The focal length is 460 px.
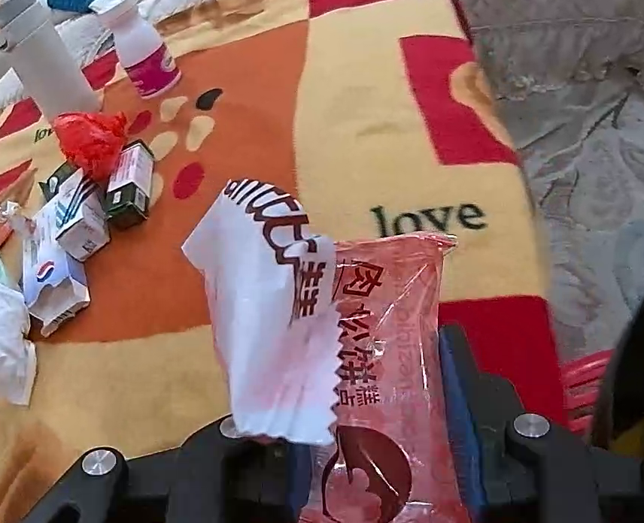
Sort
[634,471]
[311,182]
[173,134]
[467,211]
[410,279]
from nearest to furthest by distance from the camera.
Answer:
[634,471], [410,279], [467,211], [311,182], [173,134]

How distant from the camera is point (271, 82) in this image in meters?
0.35

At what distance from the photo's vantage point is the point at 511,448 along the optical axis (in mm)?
75

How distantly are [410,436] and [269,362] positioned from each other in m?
0.04

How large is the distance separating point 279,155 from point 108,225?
0.14 metres

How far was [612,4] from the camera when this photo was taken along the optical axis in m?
0.75

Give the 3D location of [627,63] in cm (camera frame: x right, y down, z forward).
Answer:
(73.2, -47.1, 86.7)

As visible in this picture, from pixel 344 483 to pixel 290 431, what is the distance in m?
0.02

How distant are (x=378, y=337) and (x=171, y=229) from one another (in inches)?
8.30

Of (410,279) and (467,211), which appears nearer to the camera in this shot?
(410,279)

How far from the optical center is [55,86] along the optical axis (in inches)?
16.05

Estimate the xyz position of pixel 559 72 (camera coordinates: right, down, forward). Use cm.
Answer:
(55.3, -44.1, 92.3)

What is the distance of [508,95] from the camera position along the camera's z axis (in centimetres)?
97.8

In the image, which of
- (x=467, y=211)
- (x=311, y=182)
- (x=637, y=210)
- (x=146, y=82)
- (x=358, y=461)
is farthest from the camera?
(x=637, y=210)

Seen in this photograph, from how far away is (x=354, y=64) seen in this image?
331mm

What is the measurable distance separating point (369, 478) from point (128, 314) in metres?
0.21

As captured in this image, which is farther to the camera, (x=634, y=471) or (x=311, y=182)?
(x=311, y=182)

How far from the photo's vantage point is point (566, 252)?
2.367 ft

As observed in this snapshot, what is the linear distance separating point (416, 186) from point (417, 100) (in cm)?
7.9

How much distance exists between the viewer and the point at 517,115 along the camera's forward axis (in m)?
0.94

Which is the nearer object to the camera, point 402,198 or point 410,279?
point 410,279

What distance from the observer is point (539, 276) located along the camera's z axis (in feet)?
0.64

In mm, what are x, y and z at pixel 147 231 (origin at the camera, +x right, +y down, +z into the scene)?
(-117, -18, 295)
